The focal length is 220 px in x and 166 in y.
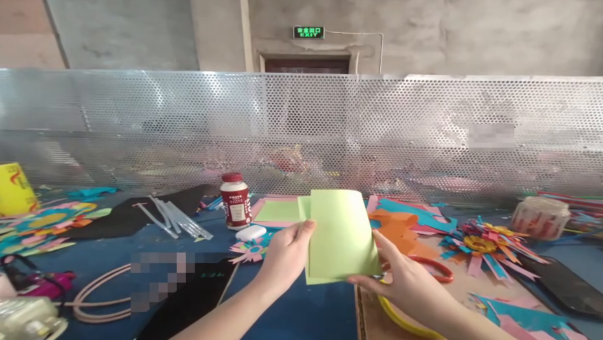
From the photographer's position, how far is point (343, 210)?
0.30m

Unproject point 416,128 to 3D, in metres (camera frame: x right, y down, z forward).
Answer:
(0.337, -0.163, 0.605)

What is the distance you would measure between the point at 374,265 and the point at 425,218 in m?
0.33

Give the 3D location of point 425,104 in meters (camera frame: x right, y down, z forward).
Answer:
(0.348, -0.245, 0.578)

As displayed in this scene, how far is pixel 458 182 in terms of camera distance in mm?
657

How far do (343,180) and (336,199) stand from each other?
1.379 feet

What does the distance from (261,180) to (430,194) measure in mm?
595

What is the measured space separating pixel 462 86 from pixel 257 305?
2.480 ft

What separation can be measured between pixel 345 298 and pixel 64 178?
1249 mm

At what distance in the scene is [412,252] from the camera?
41.4 cm

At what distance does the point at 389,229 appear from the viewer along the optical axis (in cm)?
47.3

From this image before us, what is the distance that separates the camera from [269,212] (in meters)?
0.63

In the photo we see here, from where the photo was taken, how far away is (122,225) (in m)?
0.59

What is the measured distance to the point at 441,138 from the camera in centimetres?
60.1

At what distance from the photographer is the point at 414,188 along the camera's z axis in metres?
0.69

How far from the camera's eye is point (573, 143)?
0.55 m

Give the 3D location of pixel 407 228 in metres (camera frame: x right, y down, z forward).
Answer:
(0.249, 0.182, 0.488)

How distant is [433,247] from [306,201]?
338 millimetres
